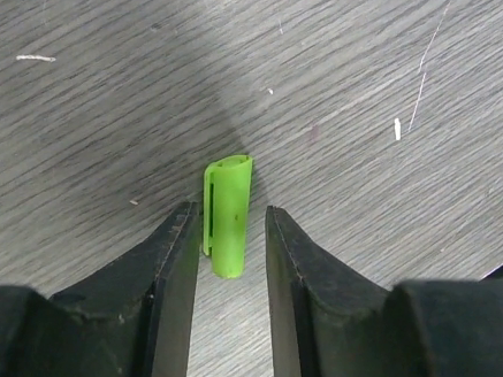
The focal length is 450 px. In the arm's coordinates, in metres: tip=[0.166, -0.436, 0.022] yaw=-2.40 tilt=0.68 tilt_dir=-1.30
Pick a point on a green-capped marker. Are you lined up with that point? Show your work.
Green-capped marker: pixel (227, 189)
Going straight down, the gripper lands at: (229, 212)
Offset right in the image: about -0.003 m
Offset up in the image: about 0.011 m
Image right, in the arm's axes = (cos(yaw), sin(yaw)) = (cos(-2.40), sin(-2.40)) = (-0.737, -0.675)
Image up, in the arm's axes = (-sin(yaw), cos(yaw)) = (0.675, -0.737)
Move = offset right * image right + offset up * image up = -0.003 * (-0.737, -0.675) + 0.011 * (0.675, -0.737) = (0.010, -0.006) m
New position = tip + move = (0.166, -0.436) + (0.010, -0.006) = (0.176, -0.442) m
Distance to move = sqrt(0.010^2 + (-0.006)^2) = 0.012 m
Lined up (within 0.02 m)? 0.012 < 0.02, so yes
